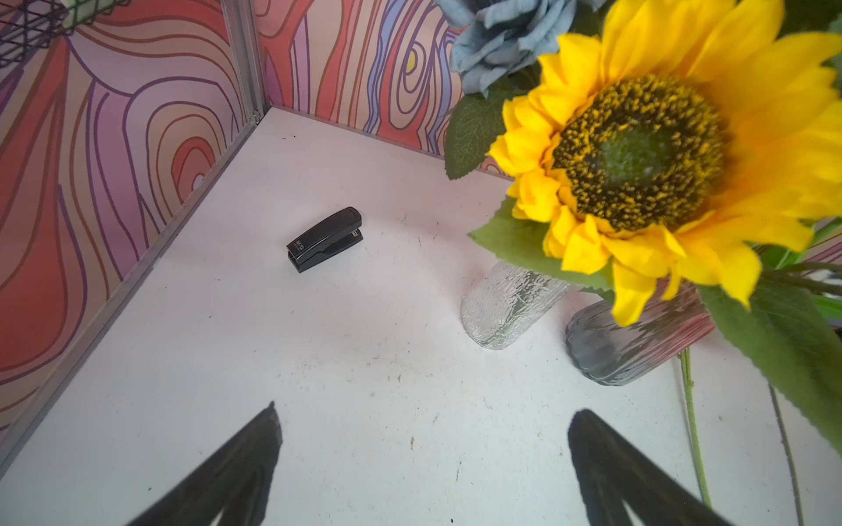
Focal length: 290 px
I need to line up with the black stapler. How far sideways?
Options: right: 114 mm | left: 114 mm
left: 114 mm
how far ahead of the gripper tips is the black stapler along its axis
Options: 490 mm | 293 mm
293 mm
